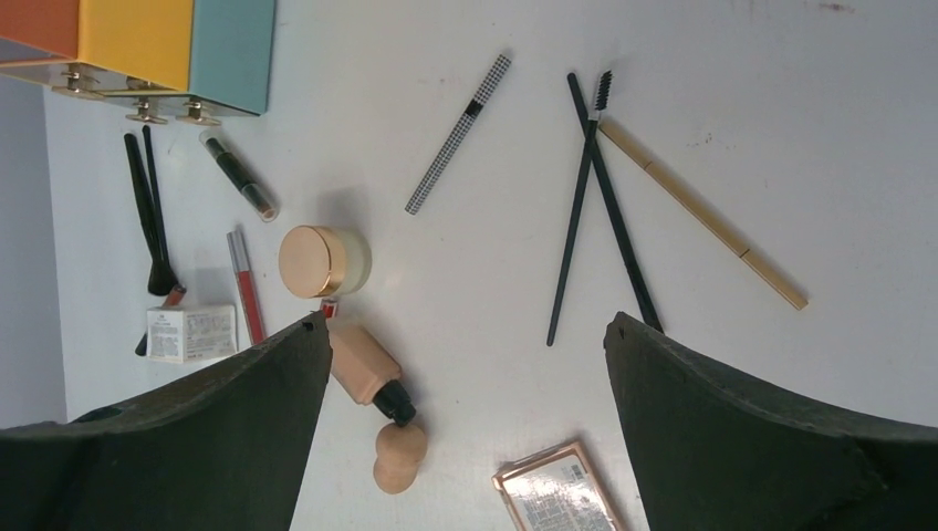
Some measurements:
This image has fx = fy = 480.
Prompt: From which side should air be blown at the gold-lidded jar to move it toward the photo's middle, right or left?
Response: Left

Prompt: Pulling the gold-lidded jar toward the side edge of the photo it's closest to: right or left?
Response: Left

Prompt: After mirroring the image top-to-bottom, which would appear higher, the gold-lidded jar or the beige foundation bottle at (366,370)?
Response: The beige foundation bottle

